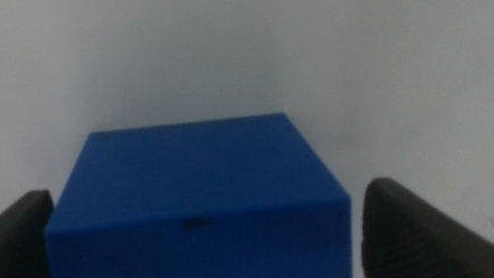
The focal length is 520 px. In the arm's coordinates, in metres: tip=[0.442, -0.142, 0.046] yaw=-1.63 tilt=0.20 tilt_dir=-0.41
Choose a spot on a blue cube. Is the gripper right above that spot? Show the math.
Blue cube: at (199, 201)
Spot straight below the gripper: (220, 219)
Gap right in the image: about -0.005 m
Gap up in the image: about 0.014 m
Image right, in the arm's axes = (cos(yaw), sin(yaw)) = (cos(-1.63), sin(-1.63)) = (-0.059, -0.998)
Image up, in the arm's axes = (-sin(yaw), cos(yaw)) = (0.998, -0.059)
Move = gap right * image right + gap up * image up = -0.005 * (-0.059, -0.998) + 0.014 * (0.998, -0.059) = (0.014, 0.004) m
New position = tip + move = (0.442, -0.142) + (0.014, 0.004) = (0.456, -0.138) m
Length of the move = sqrt(0.014^2 + 0.004^2) = 0.015 m
Lined up (within 0.02 m)? 0.015 < 0.02, so yes
